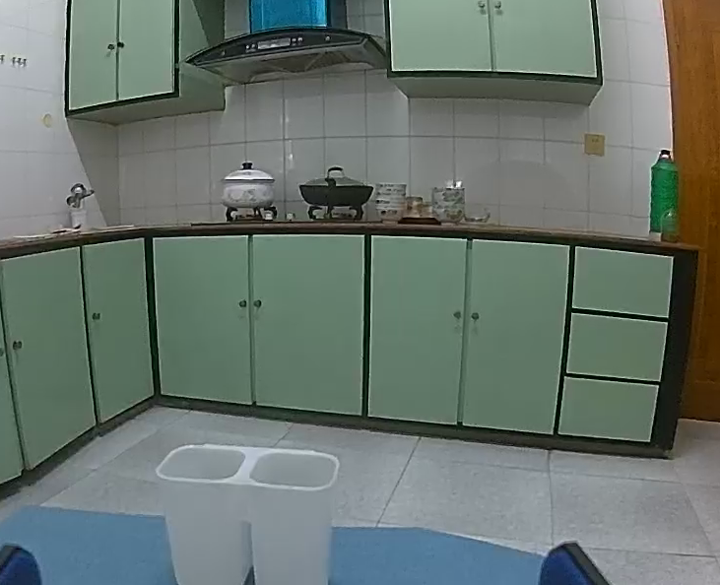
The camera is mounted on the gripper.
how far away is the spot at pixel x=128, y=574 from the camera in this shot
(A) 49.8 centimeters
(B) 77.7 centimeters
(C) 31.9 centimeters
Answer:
(A)
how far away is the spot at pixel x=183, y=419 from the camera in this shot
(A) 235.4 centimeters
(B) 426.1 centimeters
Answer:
(A)
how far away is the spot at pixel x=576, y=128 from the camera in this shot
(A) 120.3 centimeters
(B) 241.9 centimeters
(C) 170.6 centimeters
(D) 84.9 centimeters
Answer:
(B)
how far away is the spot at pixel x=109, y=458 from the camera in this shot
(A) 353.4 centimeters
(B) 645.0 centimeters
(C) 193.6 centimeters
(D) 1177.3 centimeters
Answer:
(C)
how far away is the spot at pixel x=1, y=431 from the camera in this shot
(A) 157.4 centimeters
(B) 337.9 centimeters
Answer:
(A)
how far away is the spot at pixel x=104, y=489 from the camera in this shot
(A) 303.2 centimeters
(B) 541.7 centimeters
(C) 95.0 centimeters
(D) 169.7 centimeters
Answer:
(D)
